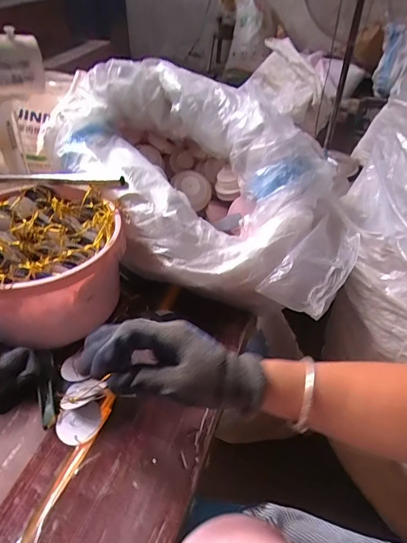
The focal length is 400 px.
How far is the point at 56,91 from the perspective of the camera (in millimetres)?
1667

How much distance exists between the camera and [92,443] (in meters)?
0.439

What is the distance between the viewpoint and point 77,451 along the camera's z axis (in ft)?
1.418

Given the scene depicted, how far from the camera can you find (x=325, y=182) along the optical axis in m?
0.629

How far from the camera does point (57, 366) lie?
513 mm

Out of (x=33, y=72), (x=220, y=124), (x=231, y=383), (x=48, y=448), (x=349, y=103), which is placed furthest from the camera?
(x=349, y=103)

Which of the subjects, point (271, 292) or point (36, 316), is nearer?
point (36, 316)

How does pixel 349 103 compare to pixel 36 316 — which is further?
pixel 349 103

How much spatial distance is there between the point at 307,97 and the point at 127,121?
1.653 metres

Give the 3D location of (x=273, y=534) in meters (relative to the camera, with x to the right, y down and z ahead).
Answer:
(0.064, 0.241, 0.362)

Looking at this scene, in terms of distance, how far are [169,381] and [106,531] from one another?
167 mm

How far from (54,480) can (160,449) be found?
112mm

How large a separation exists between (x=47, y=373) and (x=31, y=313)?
0.269 feet

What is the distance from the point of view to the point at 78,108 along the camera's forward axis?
0.661 m

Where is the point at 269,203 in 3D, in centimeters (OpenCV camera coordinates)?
(10.0, -10.4, 60.1)

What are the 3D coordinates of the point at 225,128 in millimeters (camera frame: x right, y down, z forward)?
(36, -234, 648)

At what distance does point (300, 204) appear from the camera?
1.946 feet

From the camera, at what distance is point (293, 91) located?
2.091 metres

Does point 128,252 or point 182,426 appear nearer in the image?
point 182,426

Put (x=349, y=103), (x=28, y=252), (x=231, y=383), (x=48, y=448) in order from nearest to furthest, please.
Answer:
(x=231, y=383) → (x=48, y=448) → (x=28, y=252) → (x=349, y=103)

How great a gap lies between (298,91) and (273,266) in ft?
6.067

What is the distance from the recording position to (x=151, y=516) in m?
0.388

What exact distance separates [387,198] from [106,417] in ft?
1.592
